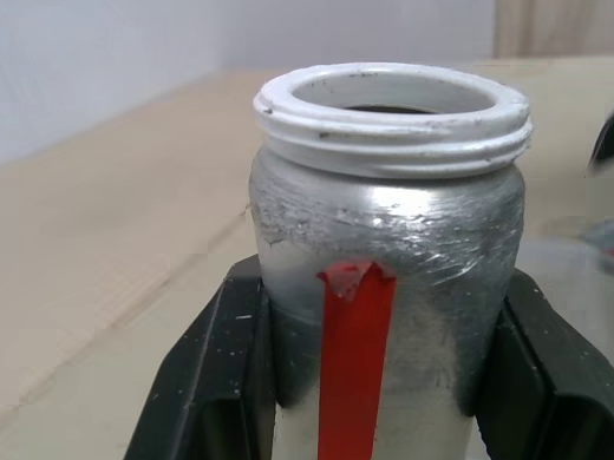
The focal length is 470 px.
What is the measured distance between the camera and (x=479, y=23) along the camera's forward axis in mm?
823

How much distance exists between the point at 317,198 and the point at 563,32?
96.8 centimetres

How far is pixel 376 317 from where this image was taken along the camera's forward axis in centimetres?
6.3

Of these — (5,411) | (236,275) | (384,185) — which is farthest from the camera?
(5,411)

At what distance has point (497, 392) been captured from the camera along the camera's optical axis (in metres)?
0.07

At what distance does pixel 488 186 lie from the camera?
0.06m

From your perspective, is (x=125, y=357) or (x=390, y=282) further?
(x=125, y=357)

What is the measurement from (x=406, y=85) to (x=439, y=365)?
0.05 metres

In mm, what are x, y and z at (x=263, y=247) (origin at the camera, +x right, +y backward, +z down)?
(-6, -70, 3)

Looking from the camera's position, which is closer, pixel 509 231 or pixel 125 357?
pixel 509 231

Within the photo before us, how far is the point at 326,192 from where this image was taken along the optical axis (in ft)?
0.20

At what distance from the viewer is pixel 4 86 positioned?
53.5 cm

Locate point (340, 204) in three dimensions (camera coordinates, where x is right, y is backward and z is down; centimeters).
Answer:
(0.4, -6.0, -0.3)

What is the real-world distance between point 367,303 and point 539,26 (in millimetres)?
965

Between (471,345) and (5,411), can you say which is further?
(5,411)

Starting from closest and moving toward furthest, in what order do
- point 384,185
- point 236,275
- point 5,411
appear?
point 384,185 → point 236,275 → point 5,411

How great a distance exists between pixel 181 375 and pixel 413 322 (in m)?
0.03

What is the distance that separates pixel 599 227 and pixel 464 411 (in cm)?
22.6

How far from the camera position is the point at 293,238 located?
6.4cm

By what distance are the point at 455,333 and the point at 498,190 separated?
21 mm

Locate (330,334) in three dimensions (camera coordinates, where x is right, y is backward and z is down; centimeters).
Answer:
(0.3, -6.5, 1.5)

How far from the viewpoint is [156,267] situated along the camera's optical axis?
0.990ft

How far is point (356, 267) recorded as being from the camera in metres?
0.06
